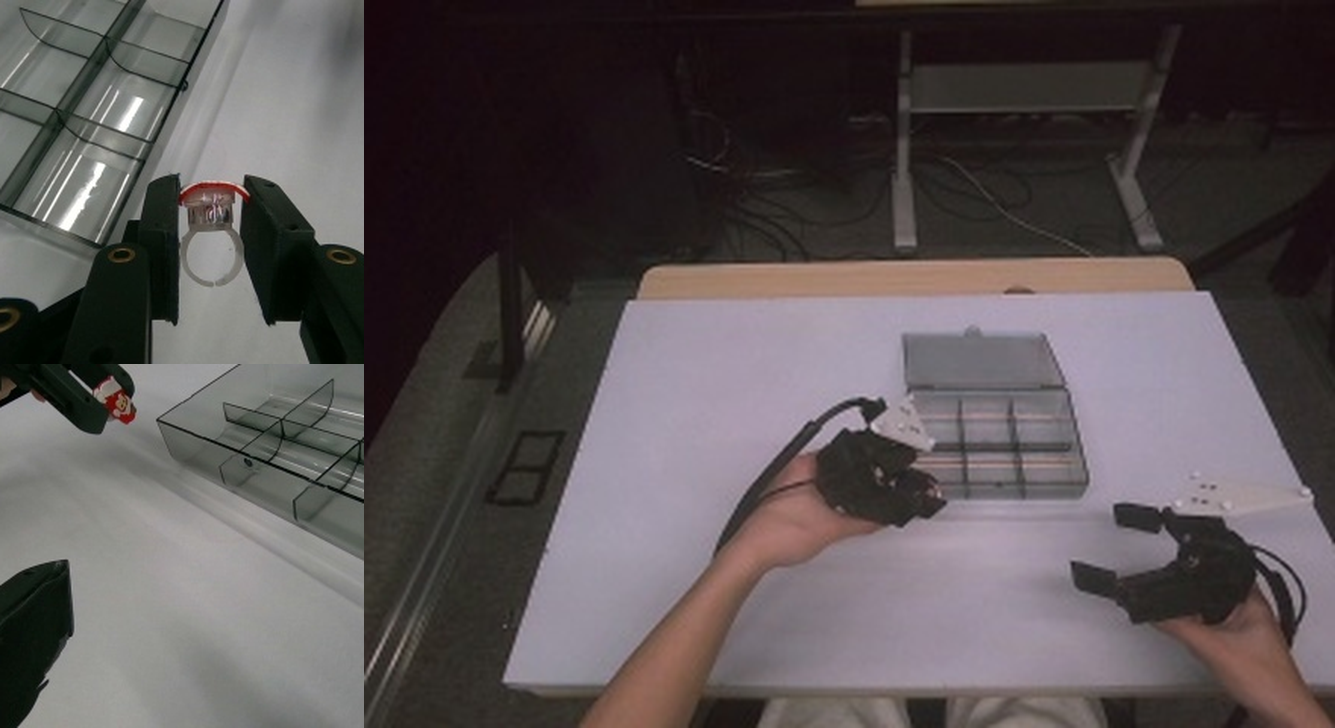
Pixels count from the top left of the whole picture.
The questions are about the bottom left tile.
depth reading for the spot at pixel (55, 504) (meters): 0.292
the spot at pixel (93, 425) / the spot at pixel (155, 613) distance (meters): 0.110
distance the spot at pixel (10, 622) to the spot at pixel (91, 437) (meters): 0.324
